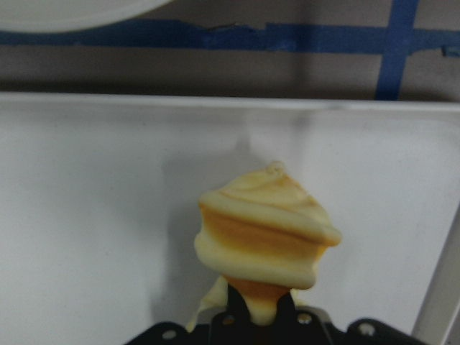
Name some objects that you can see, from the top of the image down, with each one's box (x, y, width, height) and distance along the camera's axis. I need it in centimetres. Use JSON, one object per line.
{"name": "blue tape", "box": [375, 0, 43, 101], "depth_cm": 12.6}
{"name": "blue tape", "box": [0, 19, 385, 35], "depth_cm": 12.5}
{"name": "blue tape", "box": [409, 29, 51, 25], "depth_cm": 12.8}
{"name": "white tray", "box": [0, 93, 460, 252], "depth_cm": 15.6}

